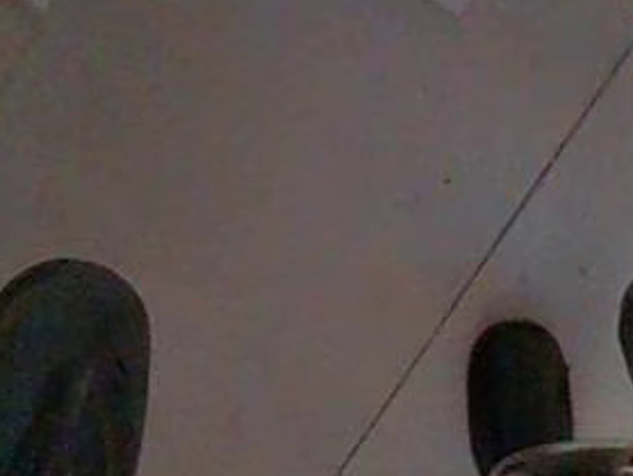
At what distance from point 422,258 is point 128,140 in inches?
8.63

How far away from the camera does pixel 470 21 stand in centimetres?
60.8

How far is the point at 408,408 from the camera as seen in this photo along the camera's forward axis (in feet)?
2.095

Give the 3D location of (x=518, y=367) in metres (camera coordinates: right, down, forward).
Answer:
(0.131, 0.085, 0.601)

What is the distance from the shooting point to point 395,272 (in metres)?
0.631

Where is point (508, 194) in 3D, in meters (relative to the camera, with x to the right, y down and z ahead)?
(0.128, -0.029, 0.618)

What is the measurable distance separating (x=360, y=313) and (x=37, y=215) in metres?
0.240

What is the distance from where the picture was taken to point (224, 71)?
0.632 m

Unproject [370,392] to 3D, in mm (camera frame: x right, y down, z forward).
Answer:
(37, 107, 641)

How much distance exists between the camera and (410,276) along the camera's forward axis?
63.0 cm

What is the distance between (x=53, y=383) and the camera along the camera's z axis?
0.074 meters

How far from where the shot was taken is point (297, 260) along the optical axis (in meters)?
0.638

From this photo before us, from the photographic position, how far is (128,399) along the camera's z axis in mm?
93

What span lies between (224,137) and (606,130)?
0.256 m

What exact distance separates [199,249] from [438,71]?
0.667ft

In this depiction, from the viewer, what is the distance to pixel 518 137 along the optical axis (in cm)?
61.3

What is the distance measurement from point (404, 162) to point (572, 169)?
112 millimetres

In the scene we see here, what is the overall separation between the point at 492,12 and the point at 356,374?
0.853 ft
